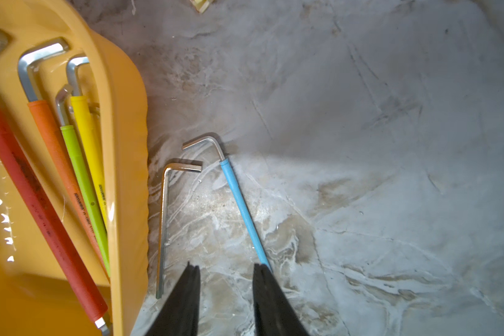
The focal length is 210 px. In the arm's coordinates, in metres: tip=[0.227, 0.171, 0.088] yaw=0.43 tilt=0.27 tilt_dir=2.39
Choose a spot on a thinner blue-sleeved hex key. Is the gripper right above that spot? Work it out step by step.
Thinner blue-sleeved hex key: pixel (243, 210)
Spot straight below the gripper: (238, 204)
Error right in the image ≈ 0.004 m
Error up in the image ≈ -0.005 m
Image right, in the arm's axes = (cos(yaw), sin(yaw)) = (cos(0.43), sin(0.43)) = (0.909, 0.417)
Image up, in the arm's axes = (-sin(yaw), cos(yaw)) = (-0.417, 0.909)
Move = error right × image right + error up × image up = 0.004 × (0.909, 0.417) + (-0.005) × (-0.417, 0.909) = (0.006, -0.003) m
Goal = tip + move = (0.227, 0.171) + (0.006, -0.003) = (0.233, 0.168) m
Distance to move = √(0.006² + (-0.003)²) = 0.007 m
Lined up (within 0.02 m)? 0.007 < 0.02, so yes
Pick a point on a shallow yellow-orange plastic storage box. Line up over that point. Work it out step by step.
Shallow yellow-orange plastic storage box: pixel (128, 172)
Spot straight below the gripper: (238, 204)
Error right in the image ≈ -0.062 m
Error up in the image ≈ 0.036 m
Image right, in the arm's axes = (cos(yaw), sin(yaw)) = (cos(0.43), sin(0.43)) = (0.909, 0.417)
Image up, in the arm's axes = (-sin(yaw), cos(yaw)) = (-0.417, 0.909)
Move = error right × image right + error up × image up = -0.062 × (0.909, 0.417) + 0.036 × (-0.417, 0.909) = (-0.071, 0.007) m
Goal = tip + move = (0.227, 0.171) + (-0.071, 0.007) = (0.156, 0.178) m
Distance to move = √((-0.071)² + 0.007²) = 0.071 m
Lined up before the move (within 0.02 m)? 0.071 ≥ 0.02, so no
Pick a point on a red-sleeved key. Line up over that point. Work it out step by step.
Red-sleeved key: pixel (39, 204)
Spot straight below the gripper: (238, 204)
Error right in the image ≈ -0.155 m
Error up in the image ≈ 0.001 m
Image right, in the arm's axes = (cos(yaw), sin(yaw)) = (cos(0.43), sin(0.43)) = (0.909, 0.417)
Image up, in the arm's axes = (-sin(yaw), cos(yaw)) = (-0.417, 0.909)
Move = error right × image right + error up × image up = -0.155 × (0.909, 0.417) + 0.001 × (-0.417, 0.909) = (-0.141, -0.064) m
Goal = tip + move = (0.227, 0.171) + (-0.141, -0.064) = (0.086, 0.107) m
Distance to move = √((-0.141)² + (-0.064)²) = 0.155 m
Lined up before the move (within 0.02 m)? 0.155 ≥ 0.02, so no
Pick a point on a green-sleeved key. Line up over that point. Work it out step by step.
Green-sleeved key: pixel (81, 179)
Spot straight below the gripper: (238, 204)
Error right in the image ≈ -0.125 m
Error up in the image ≈ 0.019 m
Image right, in the arm's axes = (cos(yaw), sin(yaw)) = (cos(0.43), sin(0.43)) = (0.909, 0.417)
Image up, in the arm's axes = (-sin(yaw), cos(yaw)) = (-0.417, 0.909)
Move = error right × image right + error up × image up = -0.125 × (0.909, 0.417) + 0.019 × (-0.417, 0.909) = (-0.122, -0.035) m
Goal = tip + move = (0.227, 0.171) + (-0.122, -0.035) = (0.105, 0.136) m
Distance to move = √((-0.122)² + (-0.035)²) = 0.127 m
Lined up before the move (within 0.02 m)? 0.127 ≥ 0.02, so no
